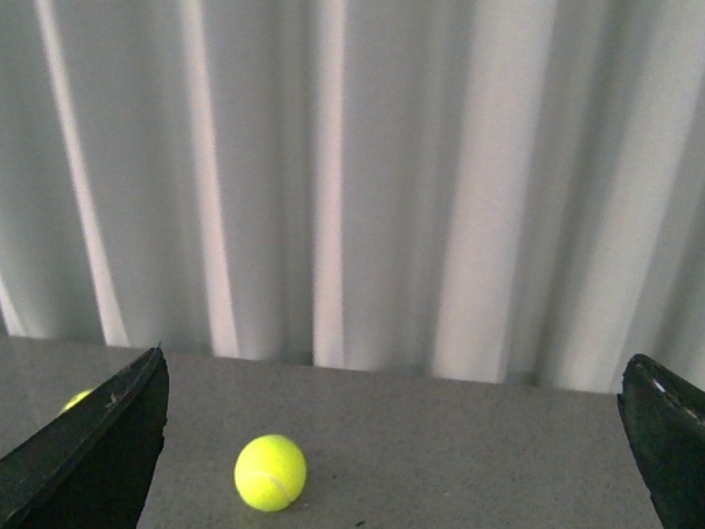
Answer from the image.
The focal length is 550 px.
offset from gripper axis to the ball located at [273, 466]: Left: 71 millimetres and down: 356 millimetres
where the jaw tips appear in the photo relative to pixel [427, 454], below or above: Above
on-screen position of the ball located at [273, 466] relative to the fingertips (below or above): Below
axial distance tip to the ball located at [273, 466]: 252 millimetres
